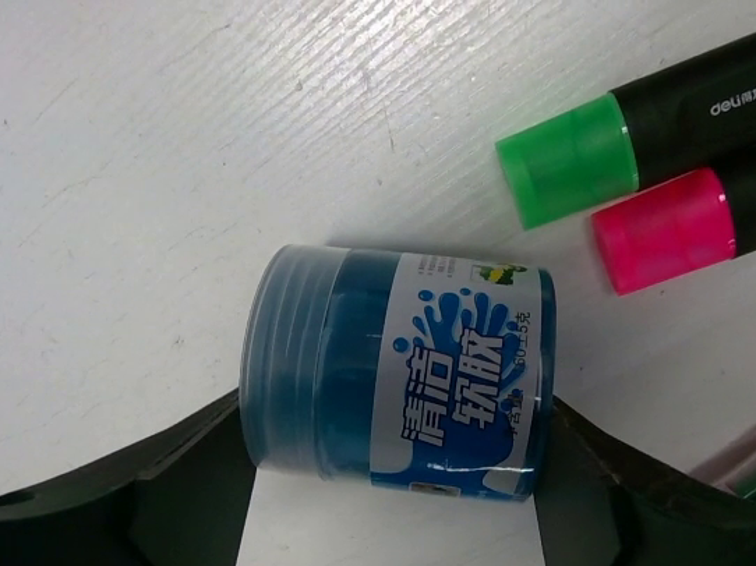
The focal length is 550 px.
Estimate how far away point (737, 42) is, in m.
0.135
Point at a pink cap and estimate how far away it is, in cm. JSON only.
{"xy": [673, 230], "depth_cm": 14.7}
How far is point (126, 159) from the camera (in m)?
0.170
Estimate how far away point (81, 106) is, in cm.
16.4
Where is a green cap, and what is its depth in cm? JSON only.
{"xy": [571, 163], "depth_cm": 14.3}
